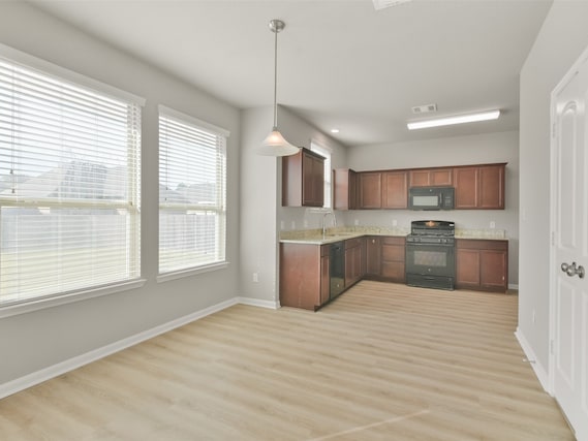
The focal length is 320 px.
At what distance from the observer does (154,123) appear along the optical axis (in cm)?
336

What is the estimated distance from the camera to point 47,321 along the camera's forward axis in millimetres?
2508

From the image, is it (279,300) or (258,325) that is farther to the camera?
(279,300)

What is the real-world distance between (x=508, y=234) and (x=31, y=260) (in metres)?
6.65

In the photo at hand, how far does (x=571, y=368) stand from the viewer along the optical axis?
1.76m

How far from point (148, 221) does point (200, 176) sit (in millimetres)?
952

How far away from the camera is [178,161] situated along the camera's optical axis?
3.67 m

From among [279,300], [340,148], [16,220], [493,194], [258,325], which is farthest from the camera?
[340,148]

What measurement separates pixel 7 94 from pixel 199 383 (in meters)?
2.48

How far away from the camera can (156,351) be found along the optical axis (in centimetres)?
297

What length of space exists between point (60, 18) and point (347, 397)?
3.59 meters

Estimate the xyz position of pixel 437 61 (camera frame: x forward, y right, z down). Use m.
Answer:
(3.06, 1.42, -1.57)

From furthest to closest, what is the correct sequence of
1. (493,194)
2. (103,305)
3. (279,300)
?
1. (493,194)
2. (279,300)
3. (103,305)

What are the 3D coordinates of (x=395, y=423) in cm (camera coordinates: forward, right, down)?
(188, 61, 123)

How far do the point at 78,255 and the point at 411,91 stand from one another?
12.9 ft

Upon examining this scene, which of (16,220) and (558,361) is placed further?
(16,220)

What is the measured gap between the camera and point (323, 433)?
1.81 m

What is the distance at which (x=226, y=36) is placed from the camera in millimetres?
2749

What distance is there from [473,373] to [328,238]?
2889 mm

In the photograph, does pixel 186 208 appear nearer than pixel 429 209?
Yes

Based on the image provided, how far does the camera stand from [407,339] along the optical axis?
3.19 meters

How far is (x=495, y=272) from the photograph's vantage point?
16.8 feet

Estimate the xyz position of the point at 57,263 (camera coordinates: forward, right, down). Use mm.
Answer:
(2590, -1882, 346)
